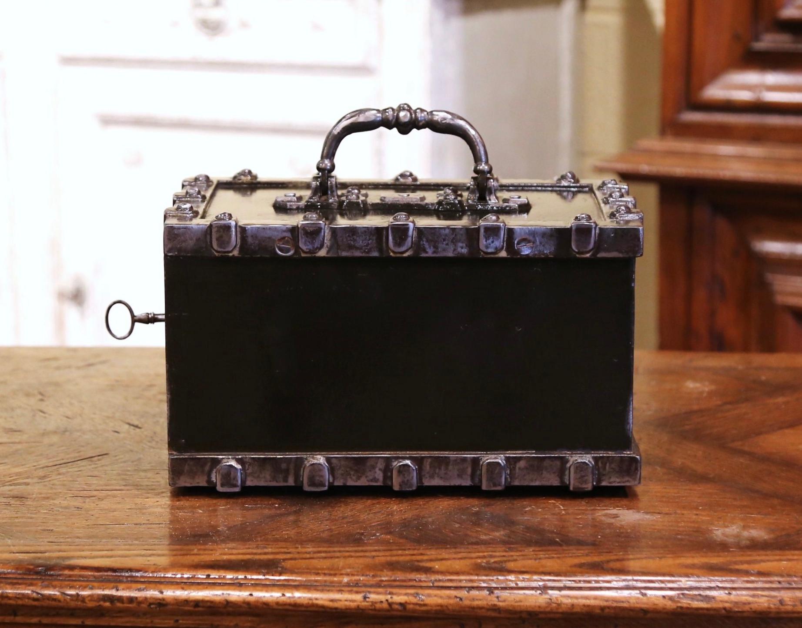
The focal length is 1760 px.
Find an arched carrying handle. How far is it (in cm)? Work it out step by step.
Position in the image: (405, 127)
Edge pixels: (328, 133), (483, 141)
Size in the image = sqrt((483 - 328)^2 + (141 - 133)^2) = 155 px
True size ≈ 10.4 cm
Distance = focal length * true size / size in the image = 1760 * 10.4 / 155 = 118.1 cm
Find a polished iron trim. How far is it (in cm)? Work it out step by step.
Position in the image: (416, 468)
Edge pixels: (169, 471), (637, 468)
Size in the image = sqrt((637 - 169)^2 + (471 - 468)^2) = 468 px
True size ≈ 30.8 cm
Distance = focal length * true size / size in the image = 1760 * 30.8 / 468 = 115.8 cm
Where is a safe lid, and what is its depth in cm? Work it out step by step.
Position in the image: (402, 210)
Edge pixels: (168, 210), (642, 216)
Size in the image = sqrt((642 - 168)^2 + (216 - 210)^2) = 474 px
True size ≈ 30.9 cm
Distance = focal length * true size / size in the image = 1760 * 30.9 / 474 = 114.7 cm
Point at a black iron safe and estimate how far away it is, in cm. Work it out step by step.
Position in the image: (399, 326)
Edge pixels: (107, 321), (632, 326)
Size in the image = sqrt((632 - 107)^2 + (326 - 321)^2) = 525 px
True size ≈ 34.1 cm
Distance = focal length * true size / size in the image = 1760 * 34.1 / 525 = 114.3 cm
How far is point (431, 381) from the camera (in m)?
1.144
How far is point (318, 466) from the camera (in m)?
1.151
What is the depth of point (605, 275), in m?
1.126
